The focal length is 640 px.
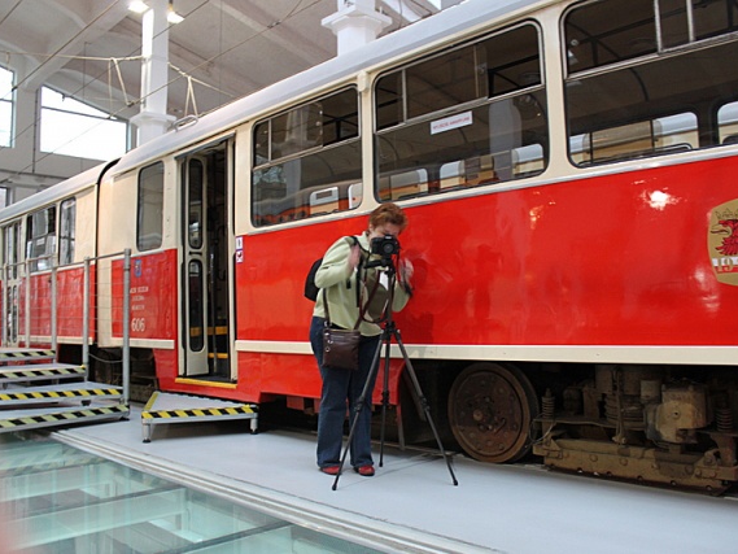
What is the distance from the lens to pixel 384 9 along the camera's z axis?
12528 millimetres

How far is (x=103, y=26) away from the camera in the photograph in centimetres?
1643

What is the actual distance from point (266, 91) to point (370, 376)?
2.71m

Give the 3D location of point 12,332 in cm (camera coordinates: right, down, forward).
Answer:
(-505, 79, 917)

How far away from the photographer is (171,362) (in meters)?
6.20

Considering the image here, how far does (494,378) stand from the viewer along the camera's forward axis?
395cm

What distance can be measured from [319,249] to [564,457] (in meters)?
2.18

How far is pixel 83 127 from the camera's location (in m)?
22.0

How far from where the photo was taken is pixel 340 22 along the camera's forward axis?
9.56m

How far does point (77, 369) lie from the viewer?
263 inches

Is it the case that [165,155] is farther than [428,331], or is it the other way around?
[165,155]

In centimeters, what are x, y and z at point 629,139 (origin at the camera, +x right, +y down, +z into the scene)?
(133, -70, 325)

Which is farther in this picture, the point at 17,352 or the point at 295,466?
the point at 17,352

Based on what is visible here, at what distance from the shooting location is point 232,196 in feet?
18.8

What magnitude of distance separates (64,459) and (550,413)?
3.57 m

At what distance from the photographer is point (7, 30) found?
60.0ft

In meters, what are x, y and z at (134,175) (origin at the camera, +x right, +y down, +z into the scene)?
(-2.52, -1.09, 6.92)

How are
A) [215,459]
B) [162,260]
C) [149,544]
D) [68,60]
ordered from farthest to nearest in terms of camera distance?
[68,60]
[162,260]
[215,459]
[149,544]

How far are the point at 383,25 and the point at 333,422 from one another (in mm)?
7624

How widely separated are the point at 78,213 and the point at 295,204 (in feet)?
14.3

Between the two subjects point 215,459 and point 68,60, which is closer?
point 215,459

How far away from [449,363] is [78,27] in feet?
54.5

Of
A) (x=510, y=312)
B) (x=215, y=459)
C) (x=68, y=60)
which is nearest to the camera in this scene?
(x=510, y=312)
